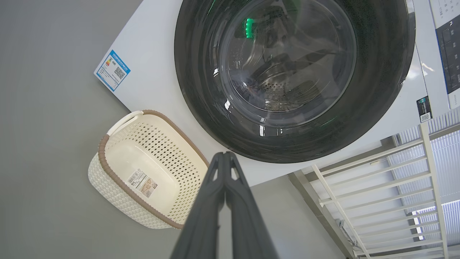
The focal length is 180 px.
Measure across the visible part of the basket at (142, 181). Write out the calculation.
Actual size ≈ 24.4 cm
Edge pixels: (126, 214), (172, 122)
Apparent size = √((172 − 126)² + (214 − 122)²) = 103 px
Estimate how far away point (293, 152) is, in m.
0.441
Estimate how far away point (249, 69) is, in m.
0.430
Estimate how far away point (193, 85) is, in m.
0.409
